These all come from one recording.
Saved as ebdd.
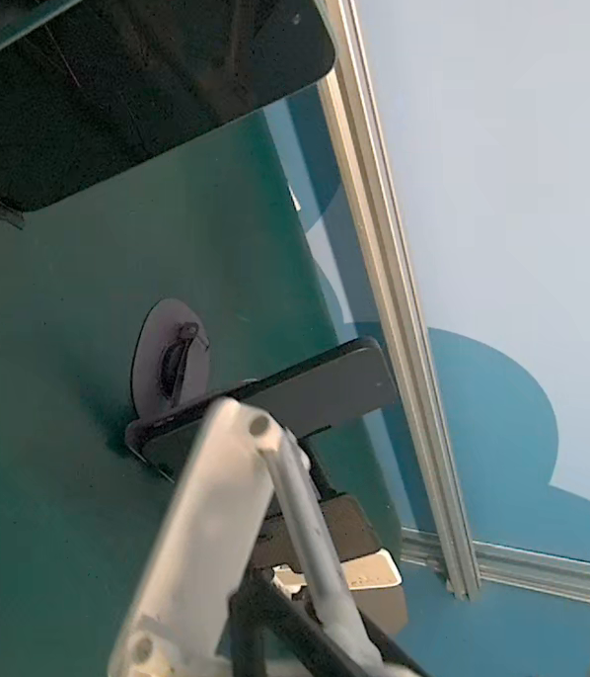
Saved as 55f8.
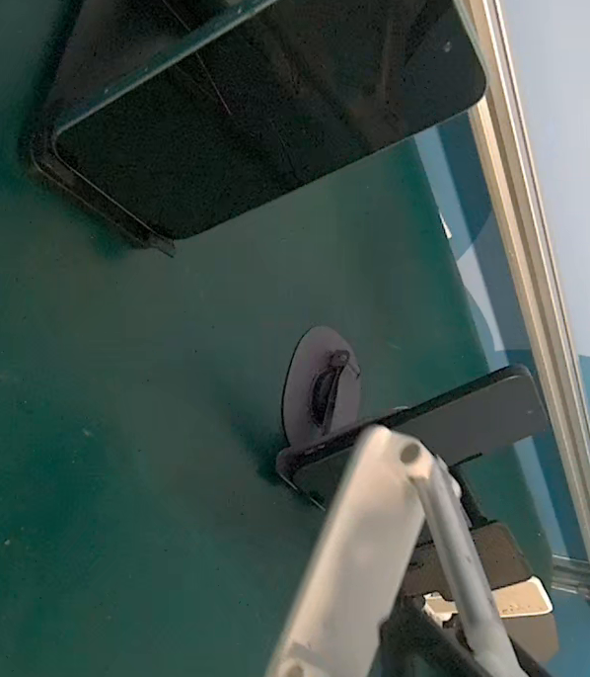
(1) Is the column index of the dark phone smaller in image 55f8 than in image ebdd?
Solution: no
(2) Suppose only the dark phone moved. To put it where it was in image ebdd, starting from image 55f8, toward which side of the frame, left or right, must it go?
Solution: left
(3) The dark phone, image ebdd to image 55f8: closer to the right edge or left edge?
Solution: right edge
